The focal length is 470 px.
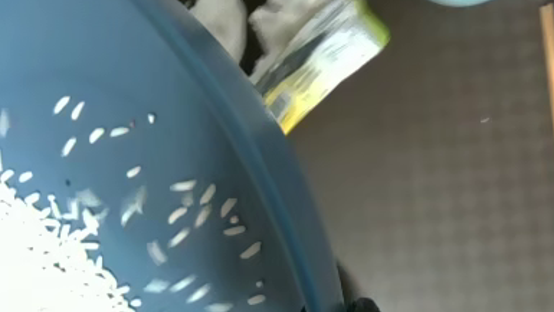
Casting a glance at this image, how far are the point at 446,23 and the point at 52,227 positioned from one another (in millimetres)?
297

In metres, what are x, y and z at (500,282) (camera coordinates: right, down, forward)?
(0.160, 0.091, 0.316)

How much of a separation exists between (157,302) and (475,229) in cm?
26.5

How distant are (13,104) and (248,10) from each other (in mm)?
251

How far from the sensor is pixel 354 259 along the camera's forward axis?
13.09 inches

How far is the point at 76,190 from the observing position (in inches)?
4.61

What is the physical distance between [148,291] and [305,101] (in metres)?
0.228

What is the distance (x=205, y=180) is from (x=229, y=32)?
243 mm

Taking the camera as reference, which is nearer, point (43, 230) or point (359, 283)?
point (43, 230)

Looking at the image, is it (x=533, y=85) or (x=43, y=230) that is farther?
(x=533, y=85)

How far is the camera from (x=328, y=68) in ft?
1.049

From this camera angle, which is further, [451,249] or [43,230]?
[451,249]

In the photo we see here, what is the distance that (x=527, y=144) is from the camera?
316mm

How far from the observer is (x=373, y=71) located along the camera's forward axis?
336mm

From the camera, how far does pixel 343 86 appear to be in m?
0.339

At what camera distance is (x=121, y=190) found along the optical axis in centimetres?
11.5

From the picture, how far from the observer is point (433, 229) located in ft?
1.066

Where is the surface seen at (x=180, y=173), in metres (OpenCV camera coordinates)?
(-0.022, 0.004, 0.111)

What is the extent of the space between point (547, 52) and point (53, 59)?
322 mm

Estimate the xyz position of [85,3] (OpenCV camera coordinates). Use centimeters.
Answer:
(-3.9, -3.1, 10.1)

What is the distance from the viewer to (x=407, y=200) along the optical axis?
0.329 m
